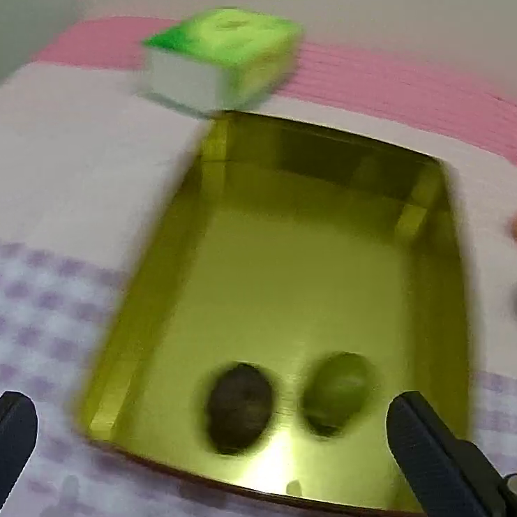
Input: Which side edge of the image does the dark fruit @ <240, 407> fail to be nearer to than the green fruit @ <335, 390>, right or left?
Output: right
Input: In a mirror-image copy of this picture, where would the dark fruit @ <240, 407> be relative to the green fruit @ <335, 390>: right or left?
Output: right
